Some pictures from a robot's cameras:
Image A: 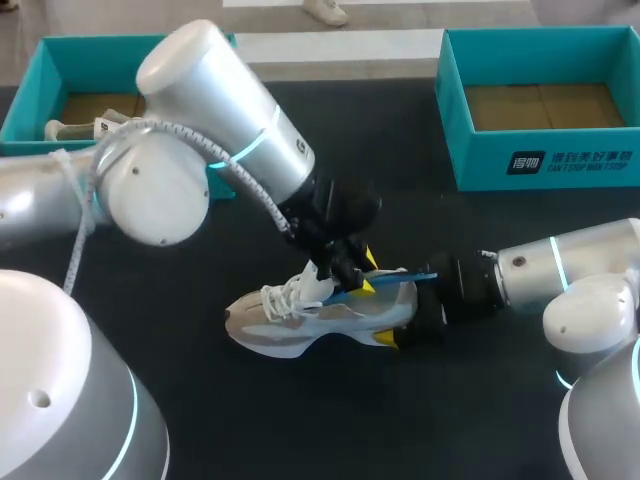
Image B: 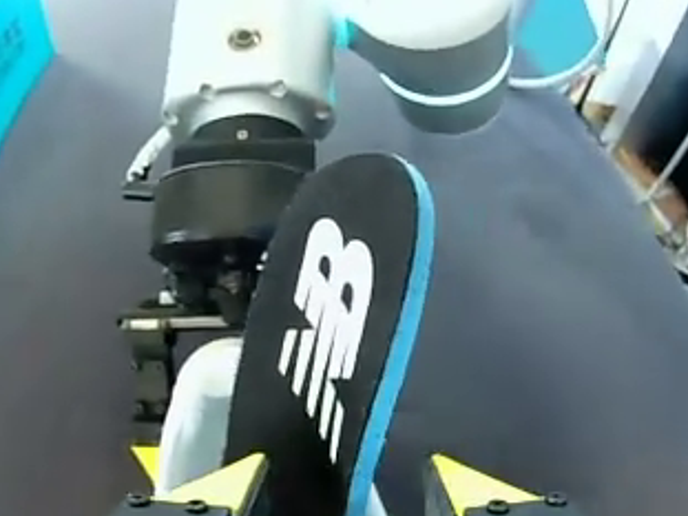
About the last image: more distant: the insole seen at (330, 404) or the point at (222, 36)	point at (222, 36)
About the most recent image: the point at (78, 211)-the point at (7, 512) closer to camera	point at (7, 512)
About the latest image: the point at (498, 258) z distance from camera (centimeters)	34.7
